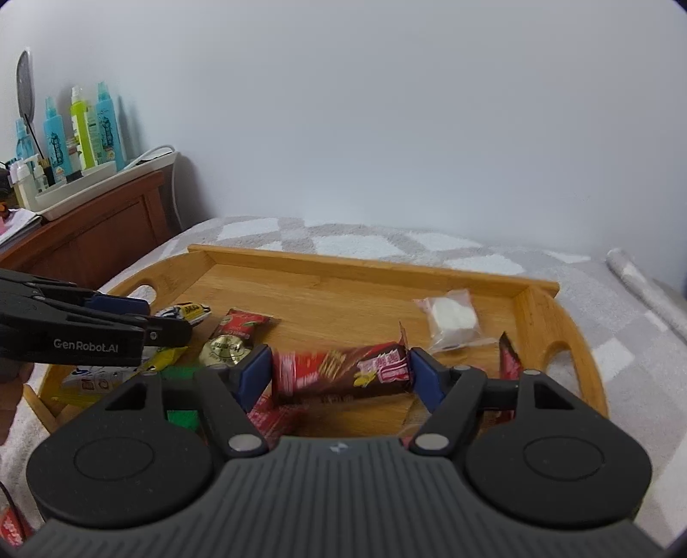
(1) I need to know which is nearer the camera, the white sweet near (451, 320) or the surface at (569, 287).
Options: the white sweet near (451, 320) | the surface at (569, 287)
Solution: the white sweet near (451, 320)
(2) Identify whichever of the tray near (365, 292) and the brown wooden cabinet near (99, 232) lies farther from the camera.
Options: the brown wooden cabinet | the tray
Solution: the brown wooden cabinet
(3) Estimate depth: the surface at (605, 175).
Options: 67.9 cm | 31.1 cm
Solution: 31.1 cm
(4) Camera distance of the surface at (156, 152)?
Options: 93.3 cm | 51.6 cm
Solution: 51.6 cm
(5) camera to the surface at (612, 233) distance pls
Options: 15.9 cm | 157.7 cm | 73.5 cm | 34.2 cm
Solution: 34.2 cm
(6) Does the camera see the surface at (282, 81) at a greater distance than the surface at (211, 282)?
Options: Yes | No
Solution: Yes
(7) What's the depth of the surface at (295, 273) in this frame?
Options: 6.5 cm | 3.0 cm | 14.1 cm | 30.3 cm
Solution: 30.3 cm
